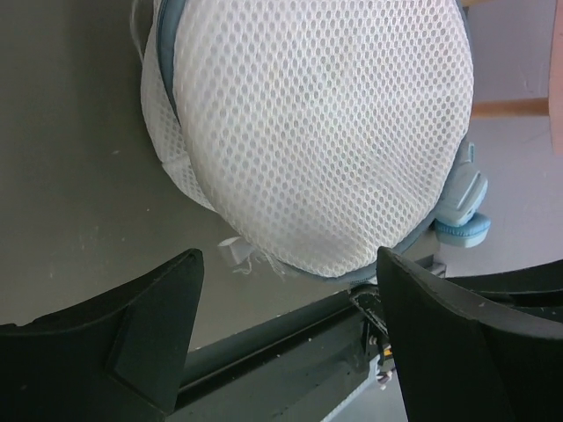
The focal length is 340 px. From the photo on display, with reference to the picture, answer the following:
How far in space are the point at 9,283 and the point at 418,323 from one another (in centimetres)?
18.4

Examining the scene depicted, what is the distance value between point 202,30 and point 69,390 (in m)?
0.12

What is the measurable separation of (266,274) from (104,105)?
0.19 m

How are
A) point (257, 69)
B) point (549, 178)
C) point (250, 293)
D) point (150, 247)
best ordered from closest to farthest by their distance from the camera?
point (257, 69) < point (150, 247) < point (250, 293) < point (549, 178)

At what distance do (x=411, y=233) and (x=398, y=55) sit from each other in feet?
0.30

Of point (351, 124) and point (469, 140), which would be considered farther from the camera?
point (469, 140)

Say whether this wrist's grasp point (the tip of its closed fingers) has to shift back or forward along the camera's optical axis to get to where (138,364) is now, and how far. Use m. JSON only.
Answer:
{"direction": "back", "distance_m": 0.063}

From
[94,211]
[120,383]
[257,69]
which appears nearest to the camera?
[120,383]

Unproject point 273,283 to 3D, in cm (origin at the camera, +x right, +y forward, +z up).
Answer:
(-1.2, 32.0, -6.7)

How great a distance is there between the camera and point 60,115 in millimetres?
171

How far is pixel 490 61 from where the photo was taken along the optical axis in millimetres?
696

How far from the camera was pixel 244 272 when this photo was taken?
0.29m

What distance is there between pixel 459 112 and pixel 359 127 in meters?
0.06

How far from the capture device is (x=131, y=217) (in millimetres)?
207

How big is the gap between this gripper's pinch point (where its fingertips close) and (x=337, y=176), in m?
0.04

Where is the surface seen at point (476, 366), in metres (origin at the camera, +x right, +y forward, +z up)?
(0.038, 0.067, -0.031)

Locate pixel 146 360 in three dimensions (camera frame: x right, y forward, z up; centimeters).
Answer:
(-3.7, 9.1, -4.0)

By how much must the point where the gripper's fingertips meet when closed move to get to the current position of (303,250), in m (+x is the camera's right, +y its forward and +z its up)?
(0.007, 0.008, 0.002)

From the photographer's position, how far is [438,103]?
0.18 metres

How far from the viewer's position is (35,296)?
0.567 ft

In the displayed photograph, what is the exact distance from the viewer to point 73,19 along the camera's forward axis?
17.0 centimetres

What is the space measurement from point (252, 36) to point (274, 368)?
30.0 cm

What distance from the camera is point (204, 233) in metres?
0.25

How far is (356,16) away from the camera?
0.15 m

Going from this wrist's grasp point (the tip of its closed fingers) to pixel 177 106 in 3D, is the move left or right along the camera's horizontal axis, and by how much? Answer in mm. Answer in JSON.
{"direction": "left", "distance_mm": 42}

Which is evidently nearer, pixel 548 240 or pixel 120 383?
pixel 120 383
